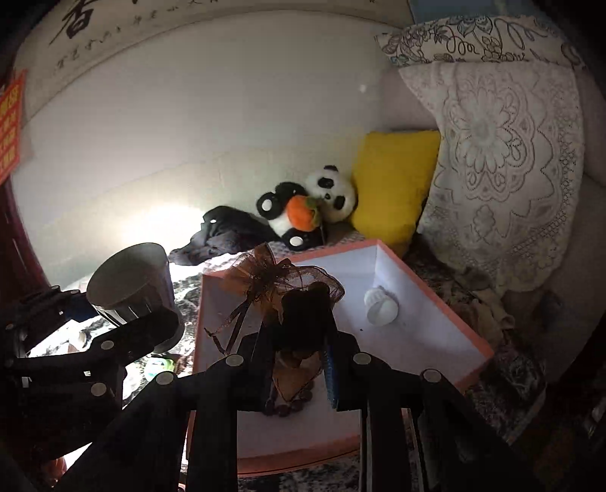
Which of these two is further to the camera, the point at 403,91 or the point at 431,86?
the point at 403,91

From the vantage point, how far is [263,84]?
59.4 cm

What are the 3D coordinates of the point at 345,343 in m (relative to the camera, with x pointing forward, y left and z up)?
(0.088, -0.019, -0.035)

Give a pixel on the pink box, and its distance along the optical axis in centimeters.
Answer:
(428, 341), 29.6 centimeters

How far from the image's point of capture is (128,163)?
1.917ft

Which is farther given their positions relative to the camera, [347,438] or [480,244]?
[480,244]

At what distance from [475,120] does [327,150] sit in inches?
20.42

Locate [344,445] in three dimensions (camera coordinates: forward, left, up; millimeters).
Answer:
(155, -42, -170)

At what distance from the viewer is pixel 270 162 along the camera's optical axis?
73.3cm

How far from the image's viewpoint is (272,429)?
9.94 inches

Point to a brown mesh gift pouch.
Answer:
(280, 277)

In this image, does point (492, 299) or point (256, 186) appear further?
point (256, 186)

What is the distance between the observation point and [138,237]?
709 mm

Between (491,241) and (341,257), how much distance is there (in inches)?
14.15

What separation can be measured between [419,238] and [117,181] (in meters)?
0.971

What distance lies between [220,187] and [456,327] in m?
0.744

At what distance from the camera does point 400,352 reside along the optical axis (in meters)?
0.323

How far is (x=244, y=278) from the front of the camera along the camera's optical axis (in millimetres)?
129

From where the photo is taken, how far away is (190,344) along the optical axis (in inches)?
16.15
